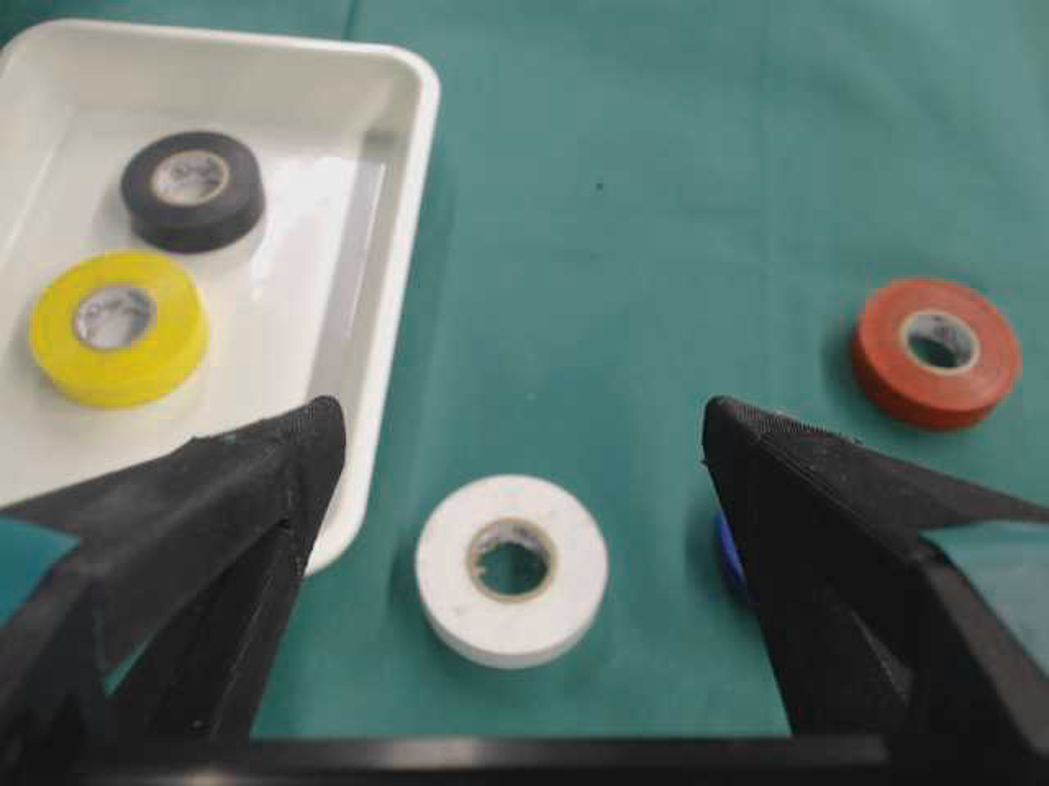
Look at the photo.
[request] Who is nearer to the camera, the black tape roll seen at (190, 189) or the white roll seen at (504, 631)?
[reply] the white roll
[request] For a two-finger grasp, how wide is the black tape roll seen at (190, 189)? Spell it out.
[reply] six centimetres
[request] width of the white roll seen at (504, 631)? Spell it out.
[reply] eight centimetres
